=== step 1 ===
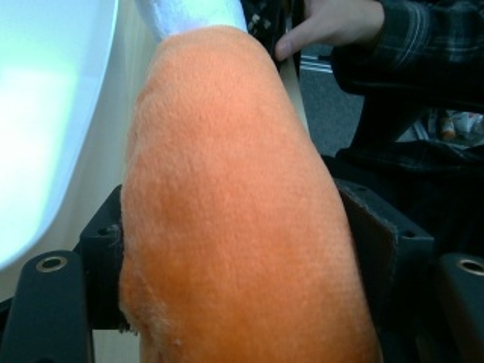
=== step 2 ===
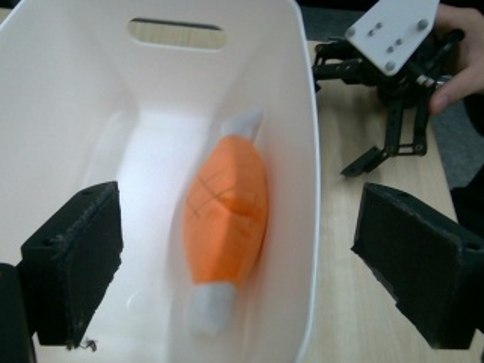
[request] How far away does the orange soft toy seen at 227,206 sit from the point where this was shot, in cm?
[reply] 23.0 centimeters.
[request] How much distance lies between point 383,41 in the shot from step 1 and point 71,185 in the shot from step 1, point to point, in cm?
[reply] 33.8 centimeters.
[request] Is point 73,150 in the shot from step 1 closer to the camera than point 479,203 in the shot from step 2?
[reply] Yes.
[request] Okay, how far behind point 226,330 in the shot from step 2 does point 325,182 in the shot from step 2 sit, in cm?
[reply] 8.8 centimeters.
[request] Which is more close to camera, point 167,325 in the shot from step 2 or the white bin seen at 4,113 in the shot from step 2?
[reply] The white bin seen at 4,113 in the shot from step 2.
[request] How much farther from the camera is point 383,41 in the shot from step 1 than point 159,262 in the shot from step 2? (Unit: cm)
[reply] 8.1 centimeters.
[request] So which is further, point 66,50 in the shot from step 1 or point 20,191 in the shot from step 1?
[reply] Point 66,50 in the shot from step 1.
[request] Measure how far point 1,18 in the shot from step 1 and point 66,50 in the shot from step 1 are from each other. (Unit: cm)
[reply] 5.5 centimeters.
